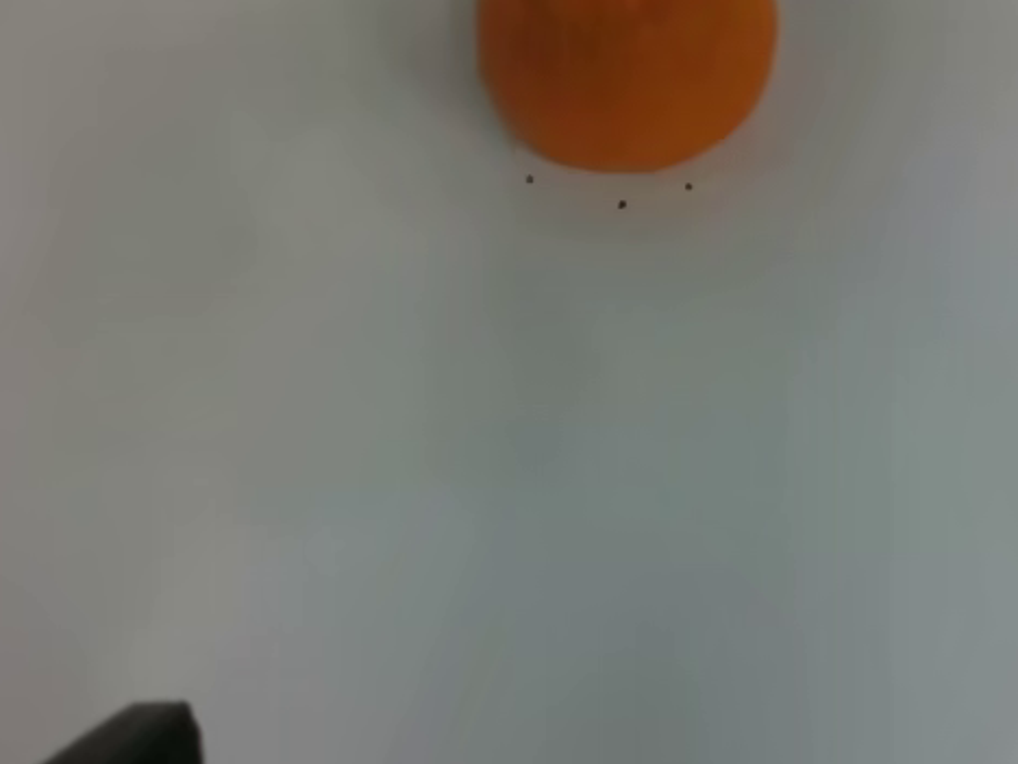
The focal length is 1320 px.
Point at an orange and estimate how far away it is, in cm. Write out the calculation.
Position in the image: (623, 40)
Edge pixels: (479, 51), (773, 51)
Span in the image = 773 − 479 = 294 px
Physical span ≈ 8.4 cm
Distance = focal length × physical span ÷ span in the image = 1320 × 8.4 ÷ 294 = 37.7 cm
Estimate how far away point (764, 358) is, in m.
0.393
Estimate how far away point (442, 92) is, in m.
0.425
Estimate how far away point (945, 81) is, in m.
0.427
